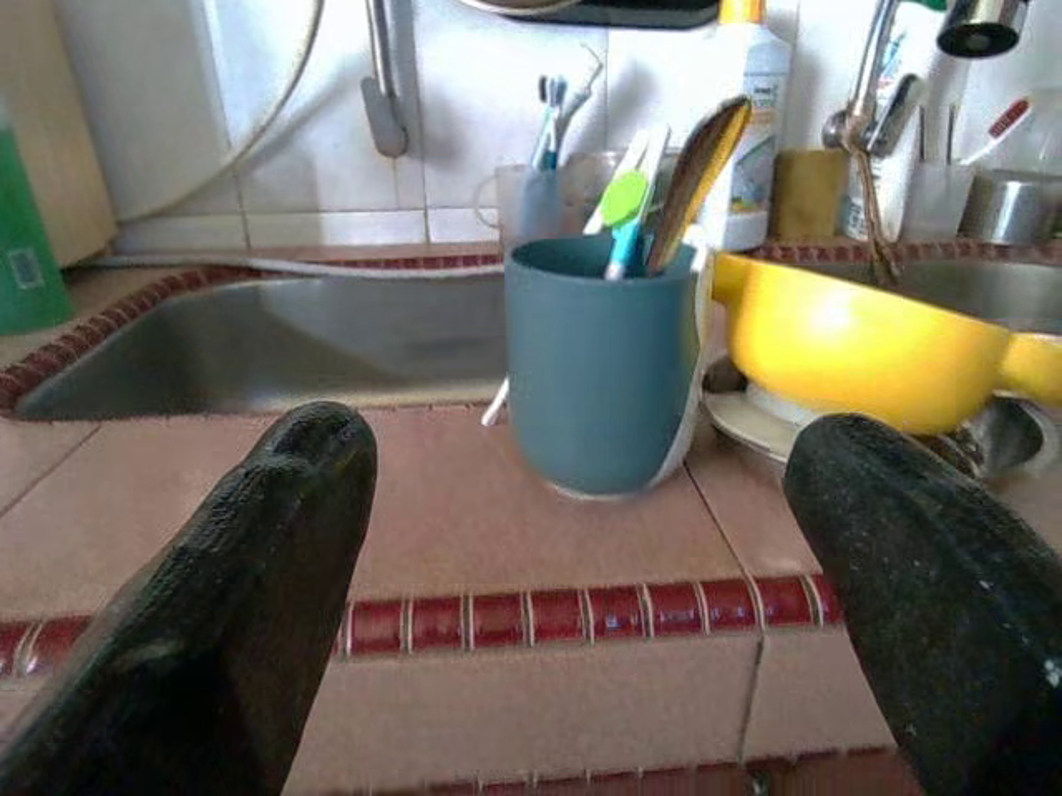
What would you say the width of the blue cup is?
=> About 7.7cm.
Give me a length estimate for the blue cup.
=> It's 11.6cm long.
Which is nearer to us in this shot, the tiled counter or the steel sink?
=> It looks like the tiled counter is nearer.
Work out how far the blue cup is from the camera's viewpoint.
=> Roughly 24.4cm.
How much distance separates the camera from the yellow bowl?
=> It's about 24.0cm away.
